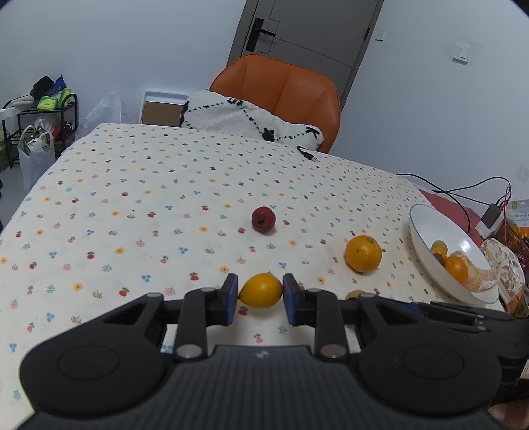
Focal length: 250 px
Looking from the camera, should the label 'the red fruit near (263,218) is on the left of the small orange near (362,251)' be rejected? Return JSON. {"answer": "no"}
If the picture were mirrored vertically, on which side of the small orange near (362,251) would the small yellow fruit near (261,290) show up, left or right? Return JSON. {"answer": "left"}
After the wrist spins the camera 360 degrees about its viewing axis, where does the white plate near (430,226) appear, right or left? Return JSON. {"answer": "right"}
